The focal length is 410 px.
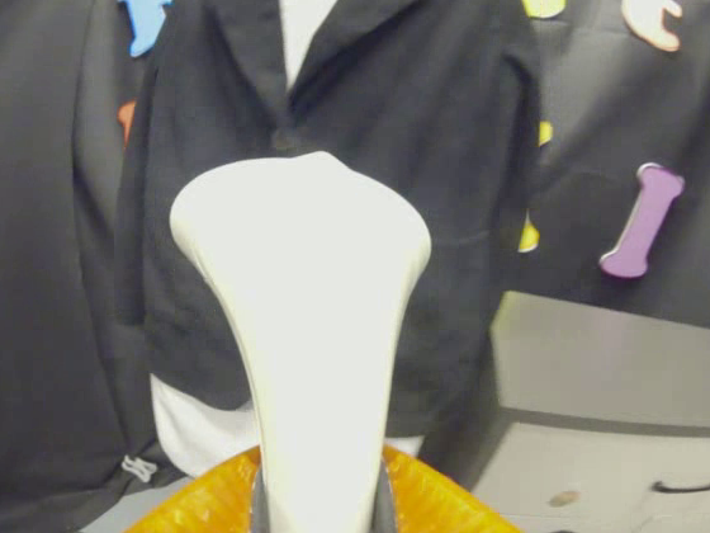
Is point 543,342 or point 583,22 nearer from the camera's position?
point 543,342

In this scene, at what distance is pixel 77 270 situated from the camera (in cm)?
87.1

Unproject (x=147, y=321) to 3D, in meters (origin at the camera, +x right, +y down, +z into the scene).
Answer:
(-0.239, 0.072, 0.427)

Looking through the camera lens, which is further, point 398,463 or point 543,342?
point 543,342

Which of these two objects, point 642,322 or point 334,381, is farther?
point 642,322

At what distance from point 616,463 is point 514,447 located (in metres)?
0.115

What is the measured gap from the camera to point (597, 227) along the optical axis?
758 millimetres

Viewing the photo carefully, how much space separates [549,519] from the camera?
0.999 ft

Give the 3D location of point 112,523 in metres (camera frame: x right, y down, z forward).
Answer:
(-0.722, 0.887, 0.819)

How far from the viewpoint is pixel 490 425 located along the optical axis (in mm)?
307

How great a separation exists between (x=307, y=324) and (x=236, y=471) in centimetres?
5.9

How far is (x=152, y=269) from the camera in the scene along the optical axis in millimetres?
408

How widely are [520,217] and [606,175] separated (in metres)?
0.541

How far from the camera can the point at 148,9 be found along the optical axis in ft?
2.477

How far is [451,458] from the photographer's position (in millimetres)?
372

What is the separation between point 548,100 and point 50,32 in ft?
3.858

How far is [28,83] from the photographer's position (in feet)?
2.022
